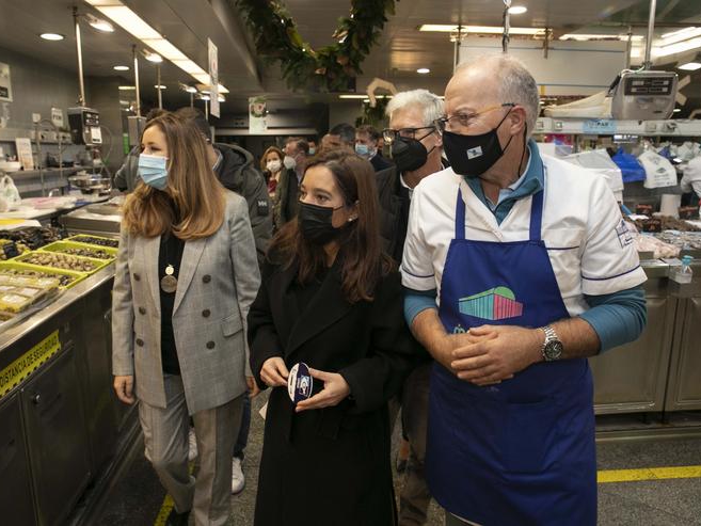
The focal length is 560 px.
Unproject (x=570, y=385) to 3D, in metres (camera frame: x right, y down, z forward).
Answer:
(0.60, 0.34, 1.55)

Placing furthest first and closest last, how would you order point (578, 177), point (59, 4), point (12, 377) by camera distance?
point (59, 4), point (12, 377), point (578, 177)

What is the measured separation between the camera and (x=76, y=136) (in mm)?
4825

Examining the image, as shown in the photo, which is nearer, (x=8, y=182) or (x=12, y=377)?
(x=12, y=377)

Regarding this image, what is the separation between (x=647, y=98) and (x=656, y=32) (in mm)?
5784

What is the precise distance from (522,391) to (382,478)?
54 cm

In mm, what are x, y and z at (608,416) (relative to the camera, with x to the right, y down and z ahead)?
(1678, 1000, 3681)

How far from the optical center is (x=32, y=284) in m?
2.43

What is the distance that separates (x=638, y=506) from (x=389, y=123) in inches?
88.2

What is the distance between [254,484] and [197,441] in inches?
29.6

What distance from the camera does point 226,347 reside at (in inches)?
87.0

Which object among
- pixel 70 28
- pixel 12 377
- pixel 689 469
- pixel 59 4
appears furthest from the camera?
pixel 70 28

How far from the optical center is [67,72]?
8998 mm

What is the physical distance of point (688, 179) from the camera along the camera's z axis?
518 cm

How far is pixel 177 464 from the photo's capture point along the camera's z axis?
2251 millimetres

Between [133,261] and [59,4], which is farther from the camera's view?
[59,4]

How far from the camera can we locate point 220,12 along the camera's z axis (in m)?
5.48

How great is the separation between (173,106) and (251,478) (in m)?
15.0

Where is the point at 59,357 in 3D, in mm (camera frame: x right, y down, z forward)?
(-1277, 416, 2408)

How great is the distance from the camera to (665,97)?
356 cm

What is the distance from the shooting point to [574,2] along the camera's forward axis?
5727 mm

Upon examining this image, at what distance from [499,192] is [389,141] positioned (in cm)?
112
